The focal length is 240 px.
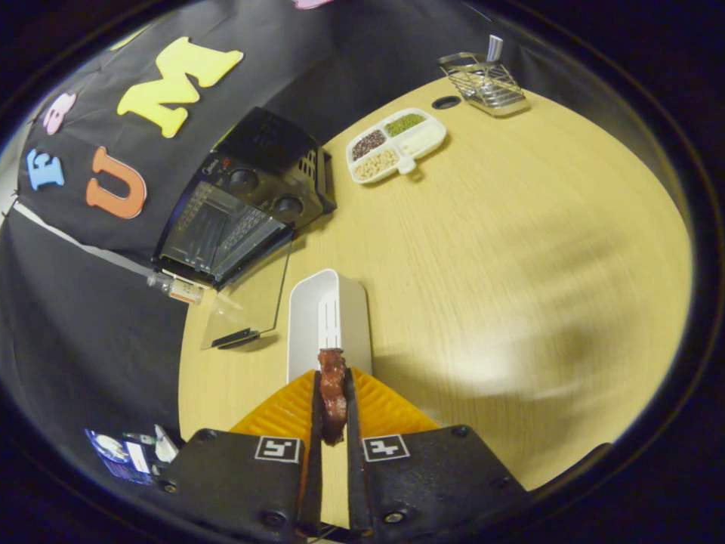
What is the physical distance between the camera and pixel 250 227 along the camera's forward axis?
43.3cm

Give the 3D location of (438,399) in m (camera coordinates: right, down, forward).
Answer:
(0.061, 0.110, 0.155)

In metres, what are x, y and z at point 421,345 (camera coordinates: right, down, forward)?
(0.050, 0.070, 0.191)

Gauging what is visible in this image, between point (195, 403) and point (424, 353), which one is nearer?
point (424, 353)

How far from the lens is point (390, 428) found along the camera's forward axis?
0.07 m

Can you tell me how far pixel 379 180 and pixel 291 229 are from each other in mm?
153

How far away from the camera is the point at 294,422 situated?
75 mm

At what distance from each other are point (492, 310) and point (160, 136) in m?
0.86

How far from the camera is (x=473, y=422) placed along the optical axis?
12.7cm

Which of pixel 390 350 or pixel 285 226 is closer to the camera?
pixel 390 350

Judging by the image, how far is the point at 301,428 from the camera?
0.237 ft

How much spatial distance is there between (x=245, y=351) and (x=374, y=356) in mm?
255

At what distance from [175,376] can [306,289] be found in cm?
93.3

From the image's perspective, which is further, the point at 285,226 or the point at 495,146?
the point at 285,226

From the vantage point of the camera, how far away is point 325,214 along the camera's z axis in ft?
1.22

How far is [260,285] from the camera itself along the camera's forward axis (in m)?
0.41

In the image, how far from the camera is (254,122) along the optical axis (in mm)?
280
